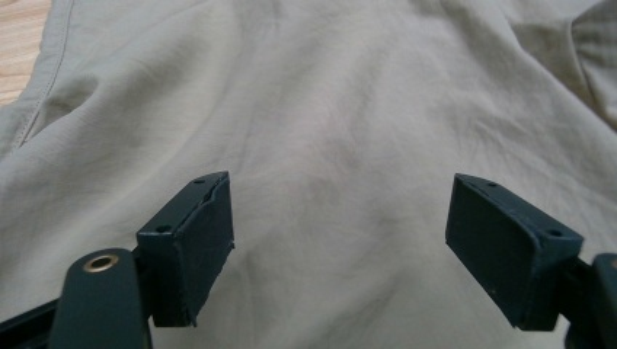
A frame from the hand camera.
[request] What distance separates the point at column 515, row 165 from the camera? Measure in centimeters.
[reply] 13.9cm
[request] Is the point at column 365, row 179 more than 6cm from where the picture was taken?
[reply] Yep
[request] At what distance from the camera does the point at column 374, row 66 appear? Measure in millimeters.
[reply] 169mm
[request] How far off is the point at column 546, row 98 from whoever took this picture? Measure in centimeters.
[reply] 15.1cm
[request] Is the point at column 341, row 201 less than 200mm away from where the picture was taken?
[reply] Yep
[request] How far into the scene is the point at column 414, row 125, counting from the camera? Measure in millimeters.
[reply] 147mm
